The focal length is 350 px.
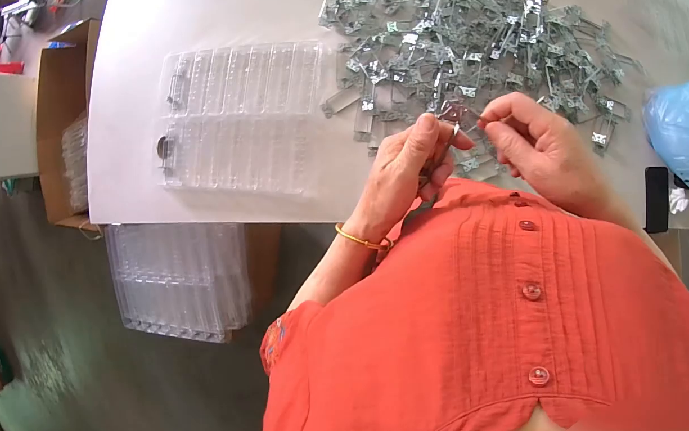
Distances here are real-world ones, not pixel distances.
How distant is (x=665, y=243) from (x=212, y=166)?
1.458 meters

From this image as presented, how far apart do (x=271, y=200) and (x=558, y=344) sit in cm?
66.3

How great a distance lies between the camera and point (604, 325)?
16.2 cm

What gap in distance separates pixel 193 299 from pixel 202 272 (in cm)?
9.3

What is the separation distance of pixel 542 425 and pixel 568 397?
0.071 feet

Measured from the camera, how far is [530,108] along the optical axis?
0.268m

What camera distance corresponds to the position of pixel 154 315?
93.2 centimetres

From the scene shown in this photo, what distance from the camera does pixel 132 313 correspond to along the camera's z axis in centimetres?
93.2

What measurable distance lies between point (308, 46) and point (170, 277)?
2.314 feet

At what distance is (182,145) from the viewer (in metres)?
0.761

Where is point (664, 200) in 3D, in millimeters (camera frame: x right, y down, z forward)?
(787, -54, 581)

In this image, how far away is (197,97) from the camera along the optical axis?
2.448 ft

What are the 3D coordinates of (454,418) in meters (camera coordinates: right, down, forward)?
(0.058, 0.113, 0.161)

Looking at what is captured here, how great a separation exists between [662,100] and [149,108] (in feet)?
4.083

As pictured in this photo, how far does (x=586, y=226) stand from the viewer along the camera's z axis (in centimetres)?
22.0

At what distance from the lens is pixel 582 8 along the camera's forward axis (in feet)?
1.818

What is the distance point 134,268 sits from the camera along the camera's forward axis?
921 mm

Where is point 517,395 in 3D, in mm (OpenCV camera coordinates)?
(93, 100, 154)
